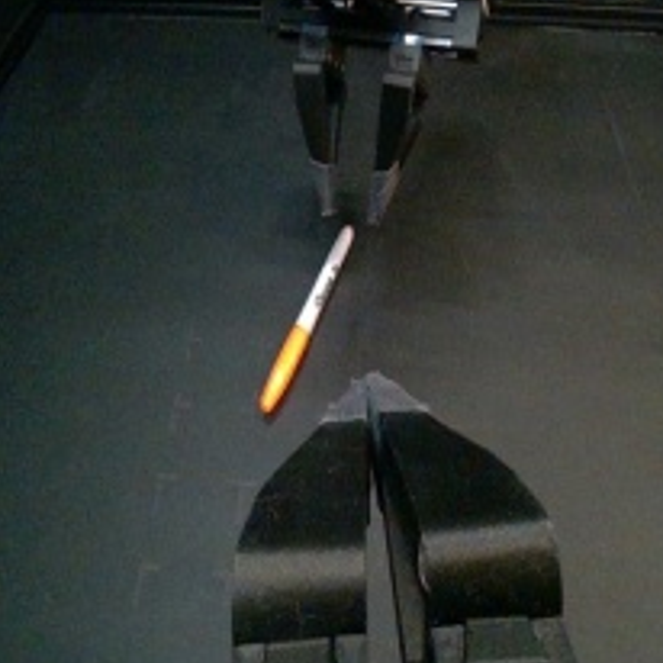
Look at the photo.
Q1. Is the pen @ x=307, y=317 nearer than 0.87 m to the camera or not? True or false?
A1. True

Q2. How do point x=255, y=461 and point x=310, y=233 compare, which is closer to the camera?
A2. point x=255, y=461

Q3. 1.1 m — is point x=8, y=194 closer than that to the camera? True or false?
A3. True

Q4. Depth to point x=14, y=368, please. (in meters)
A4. 0.365

